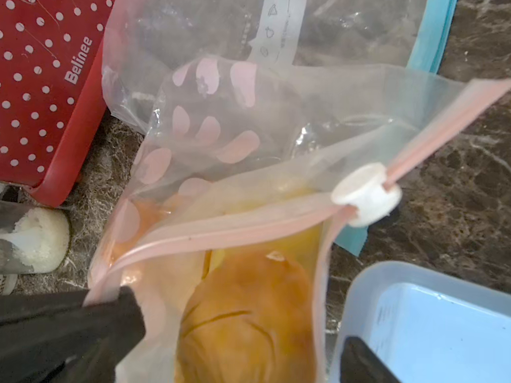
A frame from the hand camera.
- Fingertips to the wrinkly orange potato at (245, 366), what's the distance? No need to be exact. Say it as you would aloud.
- seven millimetres
